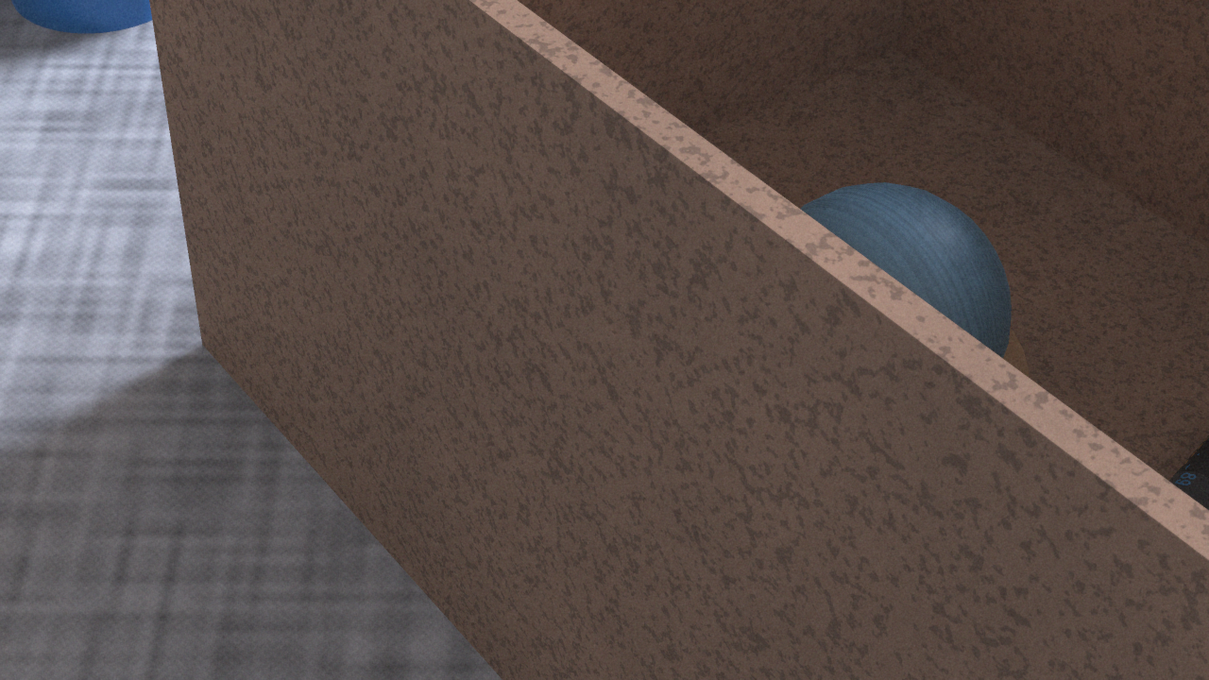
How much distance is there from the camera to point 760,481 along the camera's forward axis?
0.28 m

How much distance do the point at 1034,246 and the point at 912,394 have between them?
295 mm

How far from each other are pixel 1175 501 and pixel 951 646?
5.2cm

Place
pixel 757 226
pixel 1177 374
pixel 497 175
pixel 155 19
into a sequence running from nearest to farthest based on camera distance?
1. pixel 757 226
2. pixel 497 175
3. pixel 155 19
4. pixel 1177 374

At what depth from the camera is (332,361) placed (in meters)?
0.41

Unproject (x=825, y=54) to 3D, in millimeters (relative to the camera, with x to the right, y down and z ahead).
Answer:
(70, -91, 574)

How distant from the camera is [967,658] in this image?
0.26 m

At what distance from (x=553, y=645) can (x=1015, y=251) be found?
0.21 m

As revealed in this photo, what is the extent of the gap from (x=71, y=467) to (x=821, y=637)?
0.23 meters

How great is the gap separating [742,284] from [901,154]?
0.30 meters

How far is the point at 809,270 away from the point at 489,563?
154 millimetres

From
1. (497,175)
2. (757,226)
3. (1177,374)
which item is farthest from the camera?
(1177,374)

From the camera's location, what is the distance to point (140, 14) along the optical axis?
596mm

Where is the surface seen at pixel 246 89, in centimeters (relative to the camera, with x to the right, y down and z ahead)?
(-7.7, -5.4, 38.6)

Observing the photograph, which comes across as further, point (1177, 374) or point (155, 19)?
point (1177, 374)

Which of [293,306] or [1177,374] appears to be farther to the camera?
[1177,374]

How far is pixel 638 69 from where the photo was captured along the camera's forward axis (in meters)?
0.52

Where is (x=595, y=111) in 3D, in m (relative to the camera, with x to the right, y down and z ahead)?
(-0.001, -0.035, 0.277)

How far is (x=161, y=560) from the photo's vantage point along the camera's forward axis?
16.75 inches

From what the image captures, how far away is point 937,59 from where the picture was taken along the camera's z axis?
0.58 meters

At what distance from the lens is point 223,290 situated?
17.76 inches

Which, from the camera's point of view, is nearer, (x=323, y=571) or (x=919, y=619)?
(x=919, y=619)

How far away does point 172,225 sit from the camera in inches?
20.48
